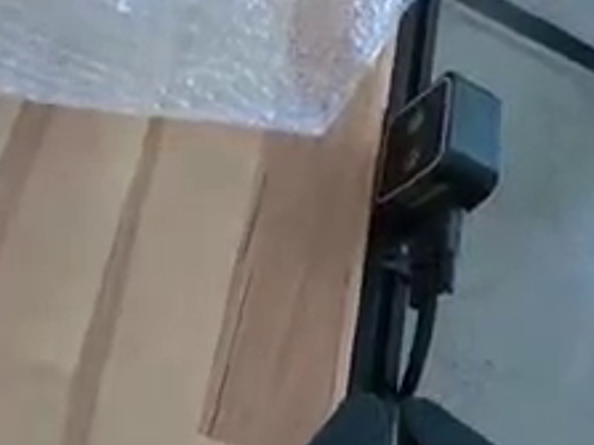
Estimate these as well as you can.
Q: depth of the point at (110, 131)
Give it in mm. Leave out the unit.
A: 320
Q: Next: the point at (584, 326) or the point at (414, 187), which is closer to the camera?
A: point at (414, 187)
Q: I need the actual distance from the point at (414, 187) to the point at (286, 206), not the on-screen one. Give it in mm. Leave out the unit.
A: 50
Q: depth from camera for the point at (371, 65)
Give it in mm. Leave out the unit.
A: 391
Q: Which of the point at (392, 441) and the point at (286, 206) is at the greater distance from the camera?
A: point at (286, 206)
Q: Estimate the distance that separates the point at (563, 187) and the point at (371, 65). Give it in mm. Leave out the unit.
A: 1271
Q: Is the gap between the camera and the point at (563, 187) smaller than 2000 mm?
A: yes
Q: Measure the point at (584, 326) to the point at (110, 131), straight line. Give it in mm. Leave out the unit.
A: 1280
